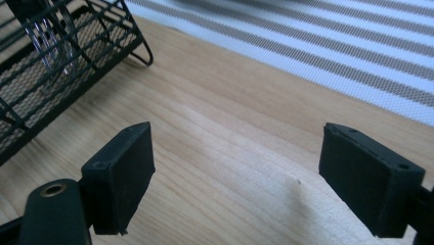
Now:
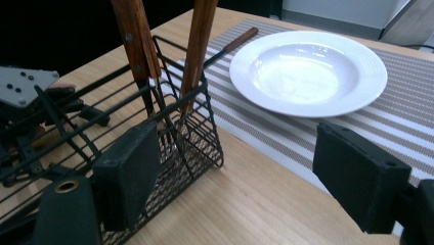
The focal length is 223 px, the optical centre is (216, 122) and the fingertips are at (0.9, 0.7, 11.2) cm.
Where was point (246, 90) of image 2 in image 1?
out of view
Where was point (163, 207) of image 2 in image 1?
[57, 114]
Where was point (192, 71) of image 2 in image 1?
out of view
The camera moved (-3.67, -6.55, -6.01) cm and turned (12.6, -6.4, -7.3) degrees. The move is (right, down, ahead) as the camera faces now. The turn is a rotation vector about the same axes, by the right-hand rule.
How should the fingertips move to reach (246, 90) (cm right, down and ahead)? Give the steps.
Same point in image 1: out of view, so can't triangulate
Estimated depth ≈ 30.2 cm
Right of the camera = (x − centre x) × depth / focal length = (246 − 216) × 30.2 / 223 = 4.1 cm
Down from the camera = (y − centre y) × depth / focal length = (90 − 122) × 30.2 / 223 = -4.3 cm
Offset = (right, down, depth) − fingertips = (4.1, -4.3, 30.2) − (0.9, 0.7, 11.2) = (3.2, -5.0, 19.0) cm
Would the fingertips close on that exact spot? no
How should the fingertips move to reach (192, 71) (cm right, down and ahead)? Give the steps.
Same point in image 1: out of view, so can't triangulate
Estimated depth ≈ 15.5 cm
Right of the camera = (x − centre x) × depth / focal length = (192 − 216) × 15.5 / 223 = -1.7 cm
Down from the camera = (y − centre y) × depth / focal length = (71 − 122) × 15.5 / 223 = -3.5 cm
Offset = (right, down, depth) − fingertips = (-1.7, -3.5, 15.5) − (0.9, 0.7, 11.2) = (-2.6, -4.2, 4.3) cm
Would the fingertips close on that exact spot? no
